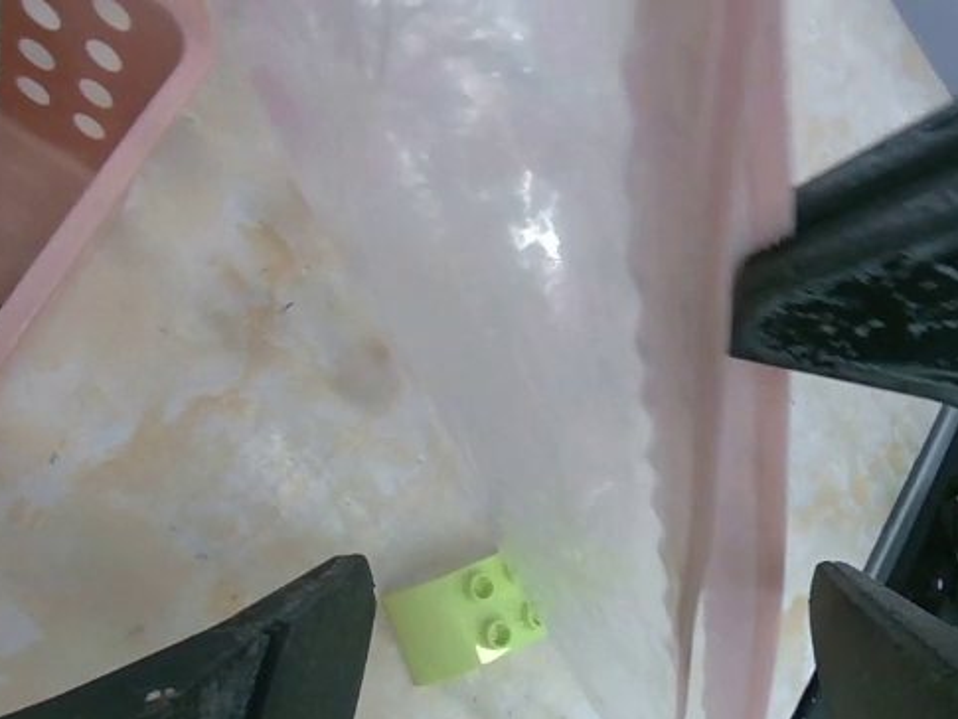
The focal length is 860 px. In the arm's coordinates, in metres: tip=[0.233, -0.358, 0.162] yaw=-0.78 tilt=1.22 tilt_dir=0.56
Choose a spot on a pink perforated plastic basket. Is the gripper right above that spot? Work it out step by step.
Pink perforated plastic basket: at (101, 58)
Where the gripper would land: (335, 644)
Offset right in the picture ≈ -0.089 m
Offset up in the picture ≈ 0.128 m
Picture right, in the arm's axes = (cos(yaw), sin(yaw)) = (cos(-0.78), sin(-0.78)) = (0.711, -0.703)
Picture up, in the arm's axes = (-sin(yaw), cos(yaw)) = (0.703, 0.711)
Move = offset right × picture right + offset up × picture up = -0.089 × (0.711, -0.703) + 0.128 × (0.703, 0.711) = (0.027, 0.154) m
New position = tip + move = (0.233, -0.358) + (0.027, 0.154) = (0.260, -0.204) m
Distance to move = √(0.027² + 0.154²) = 0.156 m
Lined up (within 0.02 m)? 0.156 ≥ 0.02, so no
